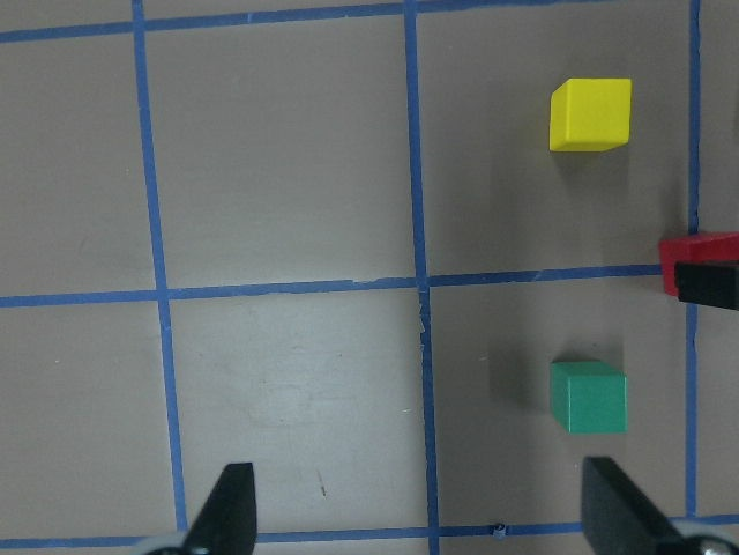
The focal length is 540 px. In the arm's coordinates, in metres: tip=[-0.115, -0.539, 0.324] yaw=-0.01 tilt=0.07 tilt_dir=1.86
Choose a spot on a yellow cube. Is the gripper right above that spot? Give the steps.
Yellow cube: pixel (591, 109)
Where the gripper would land: (397, 325)
Error right in the picture ≈ 0.155 m
Error up in the picture ≈ 0.176 m
Picture right, in the arm's axes = (cos(yaw), sin(yaw)) = (cos(-0.01), sin(-0.01)) = (1.000, -0.010)
Picture up, in the arm's axes = (-sin(yaw), cos(yaw)) = (0.010, 1.000)
Move = error right * picture right + error up * picture up = 0.155 * (1.000, -0.010) + 0.176 * (0.010, 1.000) = (0.157, 0.174) m
Target = tip + move = (-0.115, -0.539) + (0.157, 0.174) = (0.042, -0.365) m
Length of the move = sqrt(0.157^2 + 0.174^2) = 0.234 m
Lined up (within 0.02 m)? 0.234 >= 0.02, so no
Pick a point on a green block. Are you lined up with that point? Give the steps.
Green block: pixel (589, 399)
Where the gripper would land: (397, 325)
Error right in the picture ≈ 0.156 m
Error up in the picture ≈ -0.057 m
Picture right, in the arm's axes = (cos(yaw), sin(yaw)) = (cos(-0.01), sin(-0.01)) = (1.000, -0.010)
Picture up, in the arm's axes = (-sin(yaw), cos(yaw)) = (0.010, 1.000)
Move = error right * picture right + error up * picture up = 0.156 * (1.000, -0.010) + (-0.057) * (0.010, 1.000) = (0.155, -0.059) m
Target = tip + move = (-0.115, -0.539) + (0.155, -0.059) = (0.040, -0.598) m
Length of the move = sqrt(0.155^2 + (-0.059)^2) = 0.166 m
Lined up (within 0.02 m)? 0.166 >= 0.02, so no
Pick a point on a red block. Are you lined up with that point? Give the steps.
Red block: pixel (704, 248)
Where the gripper would land: (397, 325)
Error right in the picture ≈ 0.245 m
Error up in the picture ≈ 0.064 m
Picture right, in the arm's axes = (cos(yaw), sin(yaw)) = (cos(-0.01), sin(-0.01)) = (1.000, -0.010)
Picture up, in the arm's axes = (-sin(yaw), cos(yaw)) = (0.010, 1.000)
Move = error right * picture right + error up * picture up = 0.245 * (1.000, -0.010) + 0.064 * (0.010, 1.000) = (0.246, 0.062) m
Target = tip + move = (-0.115, -0.539) + (0.246, 0.062) = (0.131, -0.477) m
Length of the move = sqrt(0.246^2 + 0.062^2) = 0.254 m
Lined up (within 0.02 m)? 0.254 >= 0.02, so no
